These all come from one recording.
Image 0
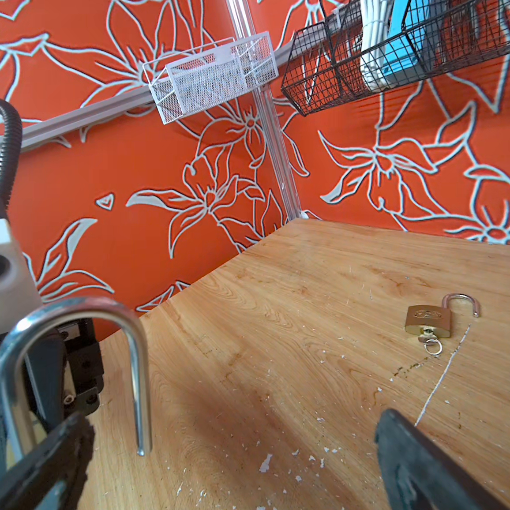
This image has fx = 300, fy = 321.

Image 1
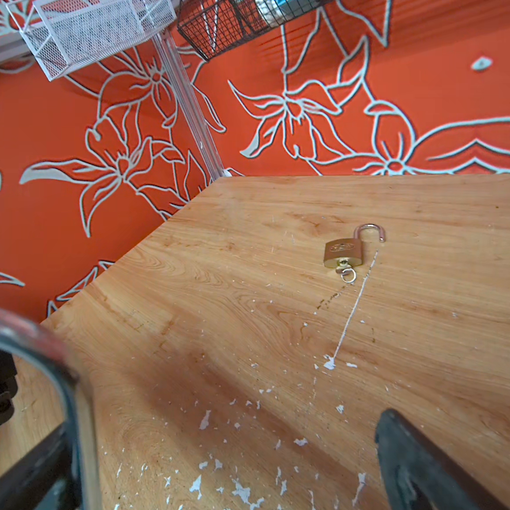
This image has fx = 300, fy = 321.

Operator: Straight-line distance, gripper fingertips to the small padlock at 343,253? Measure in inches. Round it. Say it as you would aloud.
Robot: thirteen inches
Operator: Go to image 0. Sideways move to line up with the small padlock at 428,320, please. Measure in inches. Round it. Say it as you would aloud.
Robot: right ten inches
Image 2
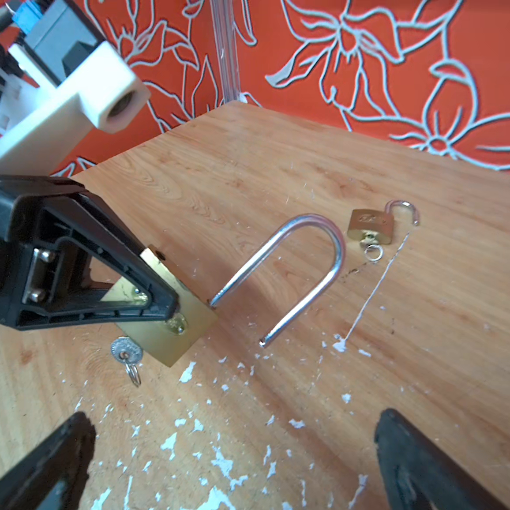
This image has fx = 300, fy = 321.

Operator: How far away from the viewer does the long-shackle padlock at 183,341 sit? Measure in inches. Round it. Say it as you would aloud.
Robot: seven inches
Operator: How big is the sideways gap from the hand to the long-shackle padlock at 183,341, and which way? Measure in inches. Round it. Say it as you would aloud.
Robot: left one inch
